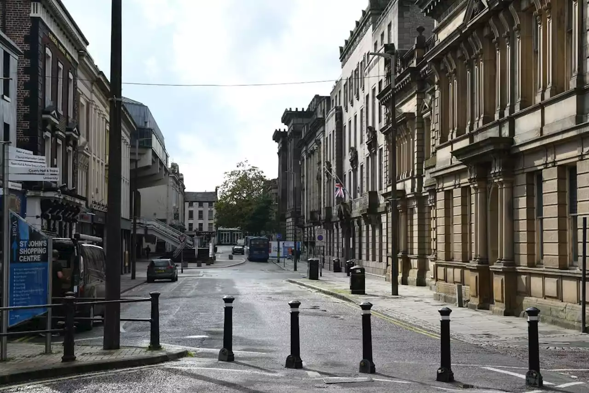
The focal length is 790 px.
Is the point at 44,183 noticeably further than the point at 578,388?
Yes

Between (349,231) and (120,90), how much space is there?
48253 millimetres

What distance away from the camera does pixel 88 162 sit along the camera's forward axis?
1898 inches

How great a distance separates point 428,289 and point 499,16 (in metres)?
15.2

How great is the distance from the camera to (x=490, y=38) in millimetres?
24297

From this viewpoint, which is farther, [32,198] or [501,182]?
[32,198]

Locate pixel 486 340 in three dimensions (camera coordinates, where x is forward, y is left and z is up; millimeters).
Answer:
(16625, -4048, -3033)

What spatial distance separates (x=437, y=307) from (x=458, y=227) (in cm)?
319

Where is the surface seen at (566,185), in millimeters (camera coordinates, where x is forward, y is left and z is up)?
(19359, -6683, 272)

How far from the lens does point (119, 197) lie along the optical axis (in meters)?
13.1

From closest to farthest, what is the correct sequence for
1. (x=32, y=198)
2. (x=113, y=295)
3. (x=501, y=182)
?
(x=113, y=295), (x=501, y=182), (x=32, y=198)

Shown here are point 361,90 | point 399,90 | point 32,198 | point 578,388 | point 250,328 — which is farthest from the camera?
point 361,90

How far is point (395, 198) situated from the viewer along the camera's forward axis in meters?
30.1

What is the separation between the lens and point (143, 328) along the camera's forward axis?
18.9 m

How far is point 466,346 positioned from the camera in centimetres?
1566

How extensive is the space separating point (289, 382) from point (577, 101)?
36.3 feet

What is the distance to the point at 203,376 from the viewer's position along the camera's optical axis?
430 inches

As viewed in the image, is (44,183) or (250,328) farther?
(44,183)

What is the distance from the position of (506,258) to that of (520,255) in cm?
52

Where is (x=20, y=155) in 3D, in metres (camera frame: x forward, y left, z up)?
(12.76, 4.43, 0.66)

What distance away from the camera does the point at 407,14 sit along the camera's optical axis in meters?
43.8

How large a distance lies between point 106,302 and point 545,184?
12.3 metres

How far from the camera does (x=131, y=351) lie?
504 inches
